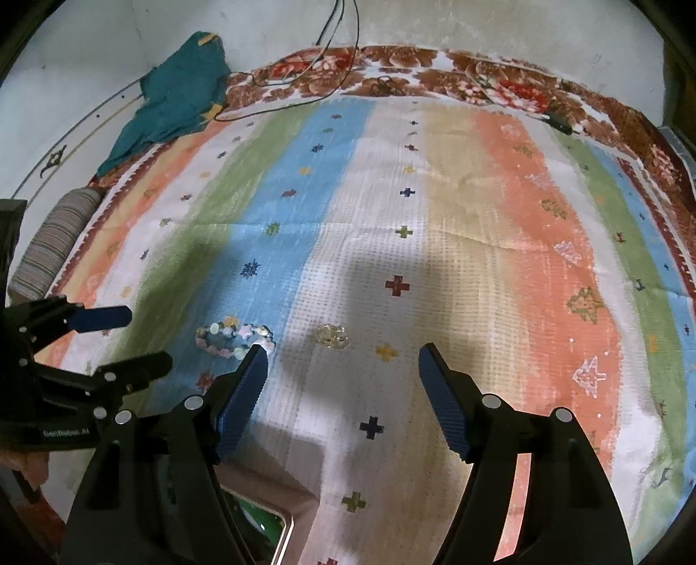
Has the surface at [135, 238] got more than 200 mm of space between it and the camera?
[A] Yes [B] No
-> [A] Yes
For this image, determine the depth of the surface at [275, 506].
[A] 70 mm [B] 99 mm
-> [B] 99 mm
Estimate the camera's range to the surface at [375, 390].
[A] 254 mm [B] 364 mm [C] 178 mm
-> [C] 178 mm
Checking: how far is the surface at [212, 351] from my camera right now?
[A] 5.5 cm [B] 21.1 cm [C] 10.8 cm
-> [B] 21.1 cm
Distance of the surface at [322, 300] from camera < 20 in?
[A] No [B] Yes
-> [B] Yes
